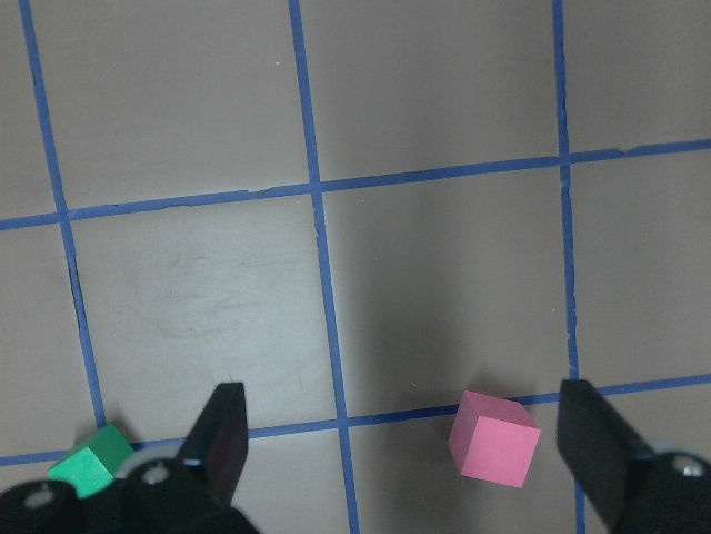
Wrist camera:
Which sideways nudge to the pink cube at <494, 434> is the risky one with the green cube at <90, 466> nearby, left or right from the camera's view? -> Left
In the unaltered camera image, is the pink cube at <494, 434> to the right or left of the gripper? -> Right
Which way should I slide the crop box to centre the green cube at <90, 466>, right or left? -> Left
